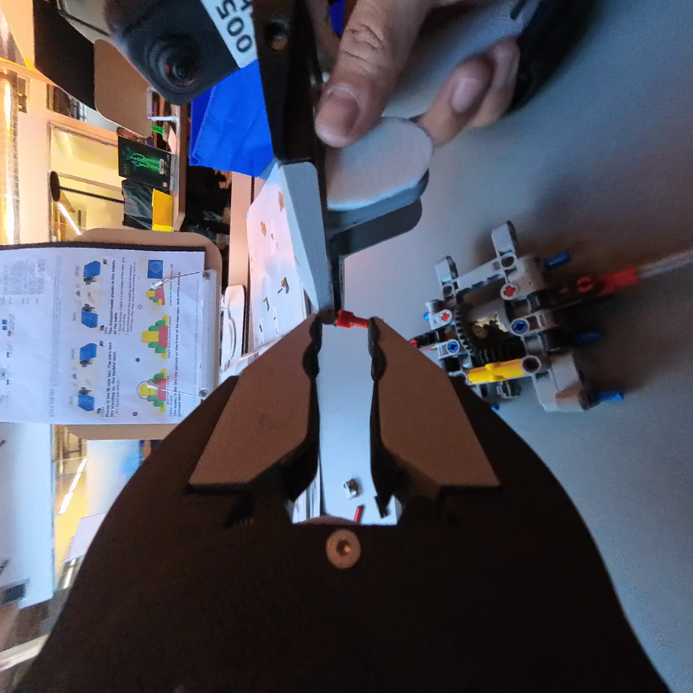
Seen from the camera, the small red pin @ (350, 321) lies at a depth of 6 inches.
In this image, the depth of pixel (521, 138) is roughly 6 inches.
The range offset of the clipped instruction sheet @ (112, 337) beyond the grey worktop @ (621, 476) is 14 inches.
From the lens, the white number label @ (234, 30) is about 6 inches away.
